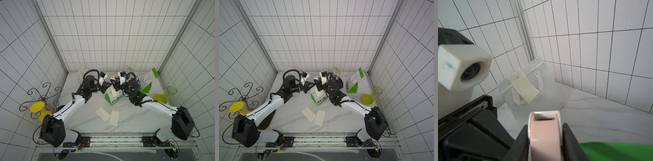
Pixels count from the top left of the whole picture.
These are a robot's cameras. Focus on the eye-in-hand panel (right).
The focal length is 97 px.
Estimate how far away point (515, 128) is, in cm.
46.7
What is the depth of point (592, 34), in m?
0.411
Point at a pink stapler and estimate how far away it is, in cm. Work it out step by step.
Pixel: (545, 131)
Opposite edges: (527, 136), (562, 135)
Span in the image = √((562 − 527)² + (136 − 135)²) = 35 px
Physical span ≈ 2.8 cm
Distance from the camera = focal length × physical span ÷ span in the image = 97 × 2.8 ÷ 35 = 7.8 cm
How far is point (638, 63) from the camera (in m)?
0.347
